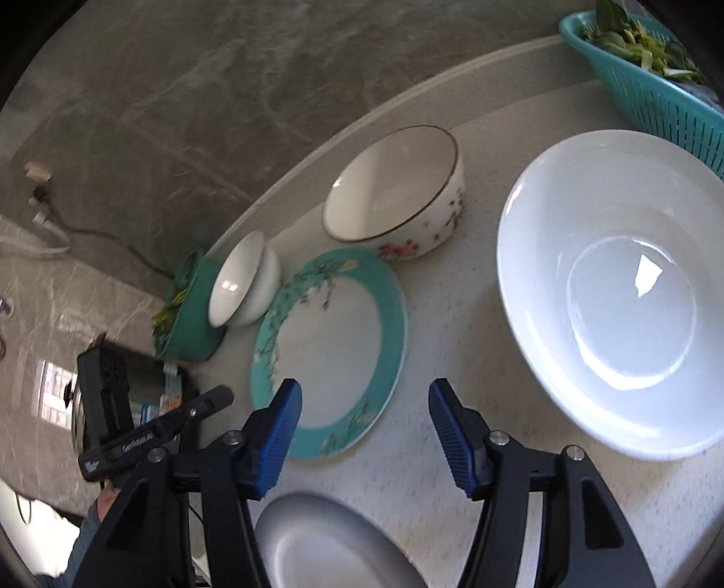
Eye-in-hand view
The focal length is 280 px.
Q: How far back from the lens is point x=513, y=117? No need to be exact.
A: approx. 16 centimetres
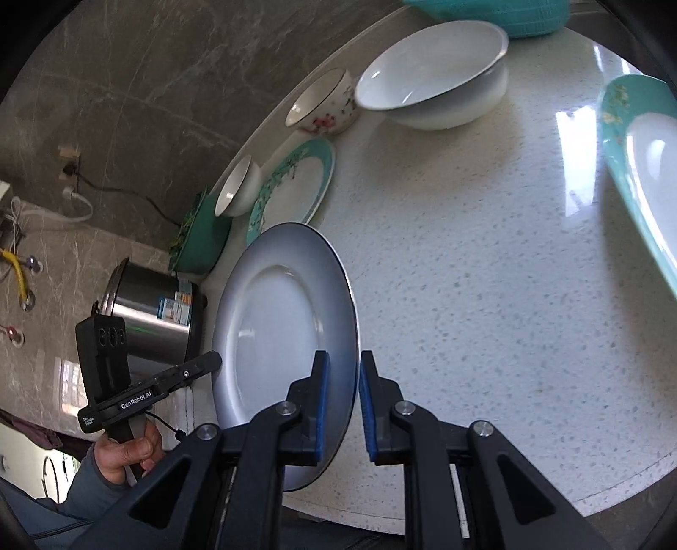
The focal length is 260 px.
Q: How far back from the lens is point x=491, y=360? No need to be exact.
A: approx. 11 centimetres
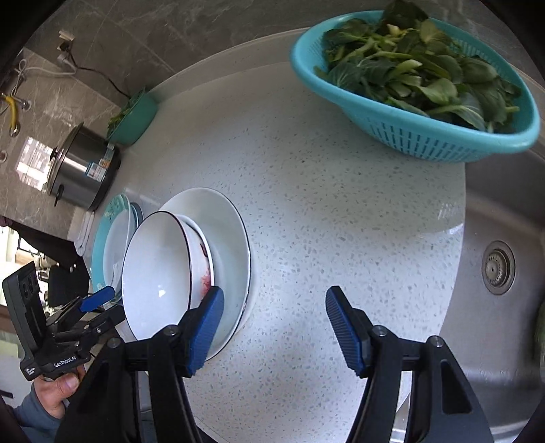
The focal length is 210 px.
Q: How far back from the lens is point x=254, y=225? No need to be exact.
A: approx. 19 centimetres
